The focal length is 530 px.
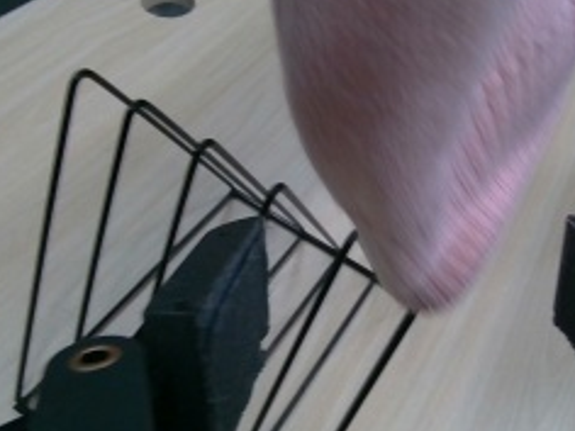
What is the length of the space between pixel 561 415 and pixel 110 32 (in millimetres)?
484

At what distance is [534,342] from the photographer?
35.6 cm

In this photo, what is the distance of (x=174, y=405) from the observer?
74 mm

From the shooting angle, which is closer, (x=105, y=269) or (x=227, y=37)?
(x=105, y=269)

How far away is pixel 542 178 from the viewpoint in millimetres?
447

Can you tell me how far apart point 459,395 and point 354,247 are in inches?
5.04

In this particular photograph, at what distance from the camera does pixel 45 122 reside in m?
0.434

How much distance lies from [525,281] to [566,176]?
0.130 metres

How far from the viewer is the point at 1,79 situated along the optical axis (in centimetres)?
45.6

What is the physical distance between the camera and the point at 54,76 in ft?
1.518

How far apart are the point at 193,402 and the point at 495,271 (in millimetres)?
359

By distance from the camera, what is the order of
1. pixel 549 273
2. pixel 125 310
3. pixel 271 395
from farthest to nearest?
pixel 549 273 > pixel 125 310 > pixel 271 395

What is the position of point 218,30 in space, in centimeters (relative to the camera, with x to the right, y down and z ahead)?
(-6.4, -17.8, 52.2)

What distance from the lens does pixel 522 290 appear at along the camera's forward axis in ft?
1.247

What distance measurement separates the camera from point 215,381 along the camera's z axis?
0.243 feet

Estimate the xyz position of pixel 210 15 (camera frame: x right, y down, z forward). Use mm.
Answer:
(-73, -196, 533)

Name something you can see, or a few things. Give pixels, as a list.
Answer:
- wire rack [191,181]

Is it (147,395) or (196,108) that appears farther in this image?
(196,108)
